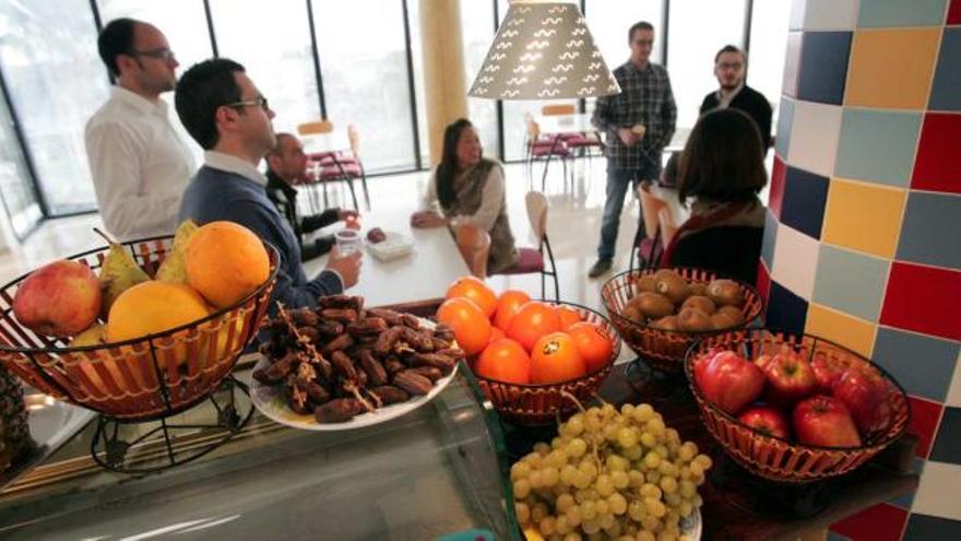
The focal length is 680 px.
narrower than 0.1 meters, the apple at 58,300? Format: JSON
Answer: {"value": true}
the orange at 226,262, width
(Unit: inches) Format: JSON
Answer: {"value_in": 3.1}
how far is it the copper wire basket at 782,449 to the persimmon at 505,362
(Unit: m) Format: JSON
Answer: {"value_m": 0.347}
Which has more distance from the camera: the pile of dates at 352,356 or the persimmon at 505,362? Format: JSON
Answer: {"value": "persimmon"}
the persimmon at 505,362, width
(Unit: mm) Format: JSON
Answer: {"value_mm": 71}
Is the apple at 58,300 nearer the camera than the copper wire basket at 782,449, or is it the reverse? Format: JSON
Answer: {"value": "apple"}
